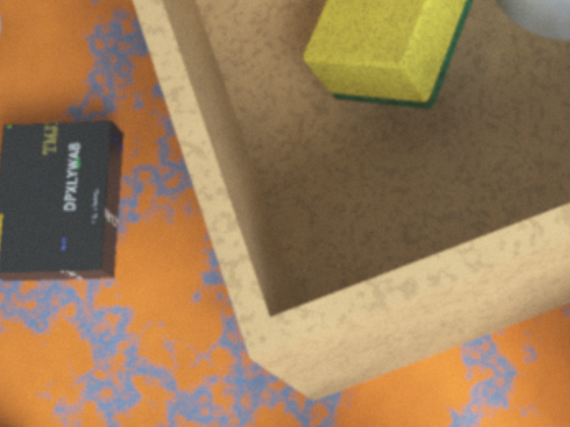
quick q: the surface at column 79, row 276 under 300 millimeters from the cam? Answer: No
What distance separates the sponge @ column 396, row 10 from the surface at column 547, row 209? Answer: Around 127 millimeters.
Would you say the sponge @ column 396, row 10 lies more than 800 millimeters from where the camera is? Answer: No
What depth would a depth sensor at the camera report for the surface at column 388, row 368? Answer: I'd say 507 millimeters.
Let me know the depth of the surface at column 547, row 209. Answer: Somewhere near 525 millimeters.
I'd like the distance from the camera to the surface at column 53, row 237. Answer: 542 millimeters or so.
